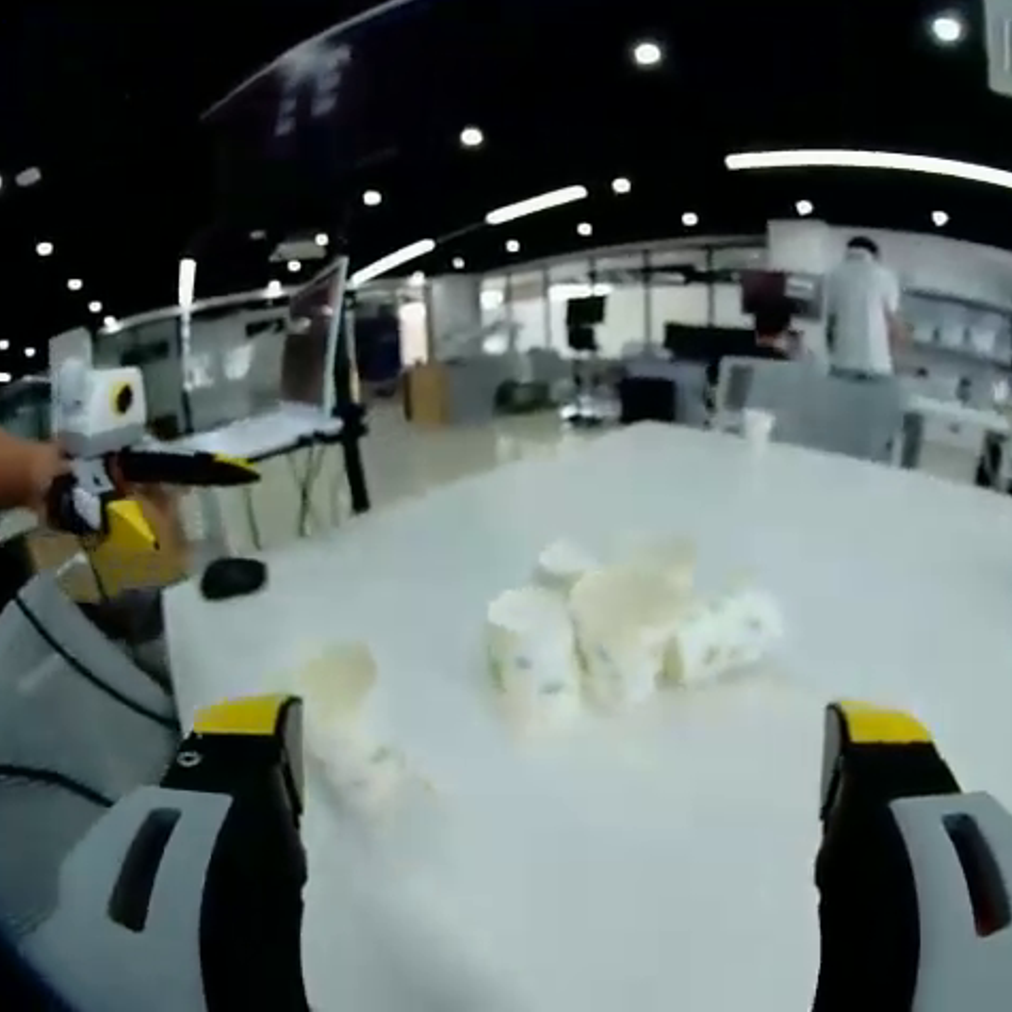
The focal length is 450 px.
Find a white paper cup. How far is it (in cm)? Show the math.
Location: (531, 648)
Opposite edges: (491, 665), (575, 650)
Size in pixels = √((575 − 491)² + (665 − 650)²) = 85 px
True size ≈ 5.4 cm
Distance = focal length × true size / size in pixels = 450 × 5.4 / 85 = 28.6 cm
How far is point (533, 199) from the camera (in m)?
3.81
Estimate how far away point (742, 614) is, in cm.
29.8
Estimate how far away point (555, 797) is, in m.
0.23
